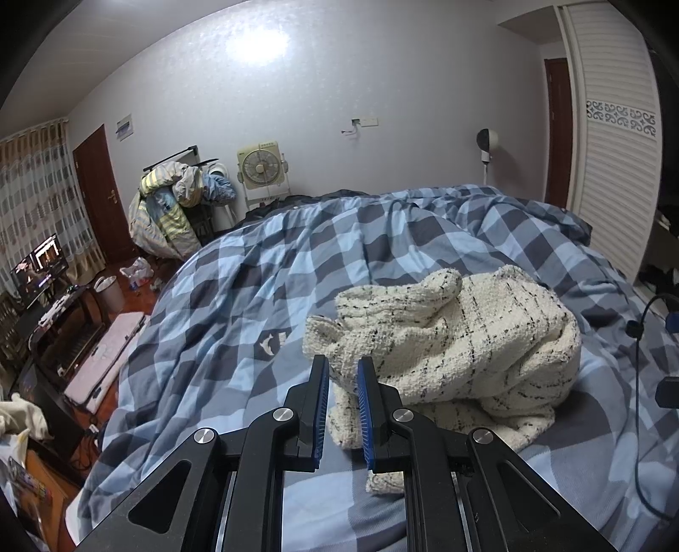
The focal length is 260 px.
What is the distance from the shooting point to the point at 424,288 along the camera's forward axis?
0.18 meters

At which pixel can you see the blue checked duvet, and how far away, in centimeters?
(263,272), 65.9 centimeters

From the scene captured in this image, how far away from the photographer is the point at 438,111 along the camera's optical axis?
6.458 ft

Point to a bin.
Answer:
(108, 289)

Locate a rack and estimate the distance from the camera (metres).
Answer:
[185, 153], 2.001 metres

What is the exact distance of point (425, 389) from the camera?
15.0 centimetres

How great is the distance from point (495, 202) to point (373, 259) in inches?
19.80

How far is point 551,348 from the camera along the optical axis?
0.13 m

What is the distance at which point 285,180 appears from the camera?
80.55 inches

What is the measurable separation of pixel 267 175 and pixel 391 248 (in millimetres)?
1838

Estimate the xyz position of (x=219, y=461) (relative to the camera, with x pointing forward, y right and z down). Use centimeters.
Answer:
(6.0, -3.7, 5.0)

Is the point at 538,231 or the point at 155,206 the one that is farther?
the point at 155,206

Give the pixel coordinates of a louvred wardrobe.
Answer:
[615,170]

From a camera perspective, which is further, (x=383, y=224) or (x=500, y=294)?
(x=383, y=224)

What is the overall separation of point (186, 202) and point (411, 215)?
1517 mm

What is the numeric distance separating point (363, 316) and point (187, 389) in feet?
1.25

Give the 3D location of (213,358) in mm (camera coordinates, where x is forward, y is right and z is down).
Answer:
(439, -246, 120)

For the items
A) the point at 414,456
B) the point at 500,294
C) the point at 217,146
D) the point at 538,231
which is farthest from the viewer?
the point at 217,146

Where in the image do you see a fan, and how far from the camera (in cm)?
(261, 168), 194.7 cm

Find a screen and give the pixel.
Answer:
[38, 263]

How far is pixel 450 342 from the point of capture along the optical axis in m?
0.17

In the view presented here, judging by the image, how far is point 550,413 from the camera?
134 mm

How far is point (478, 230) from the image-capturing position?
0.72 m
